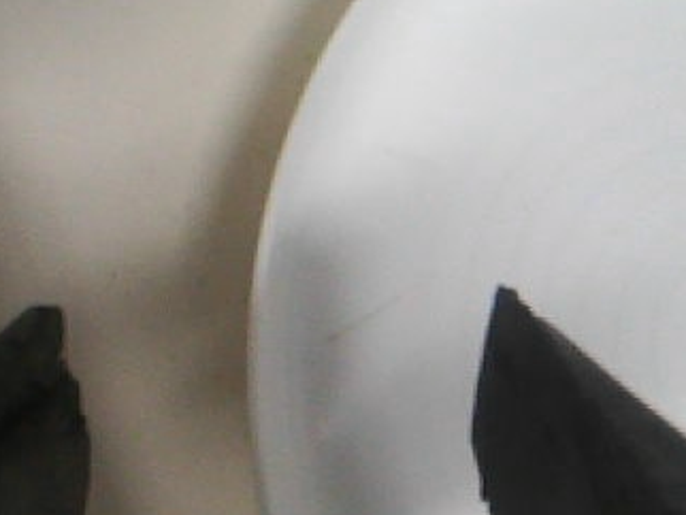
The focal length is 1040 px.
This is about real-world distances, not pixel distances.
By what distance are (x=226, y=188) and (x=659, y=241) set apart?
78 millimetres

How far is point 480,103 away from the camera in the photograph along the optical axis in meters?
0.171

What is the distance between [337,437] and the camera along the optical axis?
0.532 ft

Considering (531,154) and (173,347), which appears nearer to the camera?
(173,347)

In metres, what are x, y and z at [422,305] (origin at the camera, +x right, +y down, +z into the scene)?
(0.013, 0.007, 0.168)

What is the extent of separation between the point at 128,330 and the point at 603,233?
0.082 meters

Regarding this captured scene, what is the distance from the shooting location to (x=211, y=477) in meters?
0.157

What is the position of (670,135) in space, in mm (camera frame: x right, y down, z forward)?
(57, -22, 186)

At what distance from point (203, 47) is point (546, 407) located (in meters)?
0.080

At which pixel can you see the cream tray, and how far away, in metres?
(84,173), 0.150 metres

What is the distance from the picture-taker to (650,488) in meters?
0.084

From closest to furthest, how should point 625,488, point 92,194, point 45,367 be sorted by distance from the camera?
point 625,488 → point 45,367 → point 92,194

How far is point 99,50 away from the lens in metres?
0.151

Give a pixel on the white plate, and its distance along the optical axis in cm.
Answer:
[633,196], 18.3 cm

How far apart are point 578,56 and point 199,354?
82 mm

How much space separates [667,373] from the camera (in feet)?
0.608

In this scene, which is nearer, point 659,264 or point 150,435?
point 150,435

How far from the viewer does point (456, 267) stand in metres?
0.170

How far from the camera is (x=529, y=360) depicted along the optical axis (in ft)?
0.364
